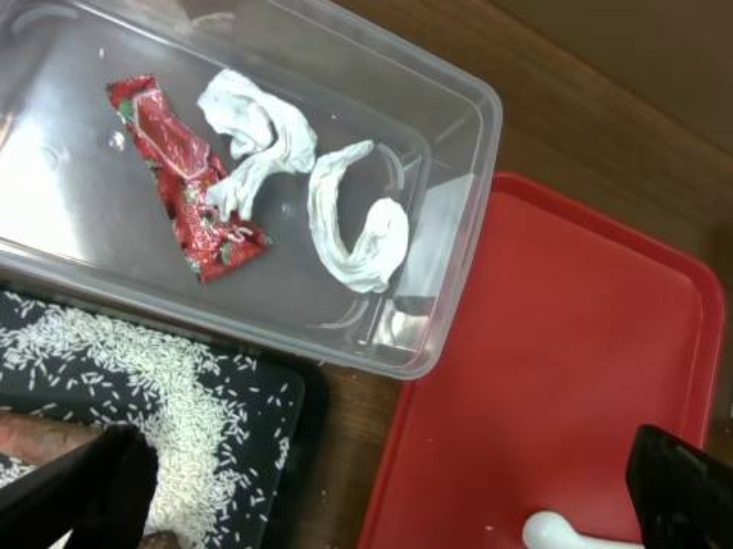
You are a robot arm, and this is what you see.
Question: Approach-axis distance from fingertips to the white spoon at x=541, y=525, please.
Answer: 18.9 cm.

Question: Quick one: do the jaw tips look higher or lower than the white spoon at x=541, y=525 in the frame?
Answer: Higher.

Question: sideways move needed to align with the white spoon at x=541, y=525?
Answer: Right 11.7 cm.

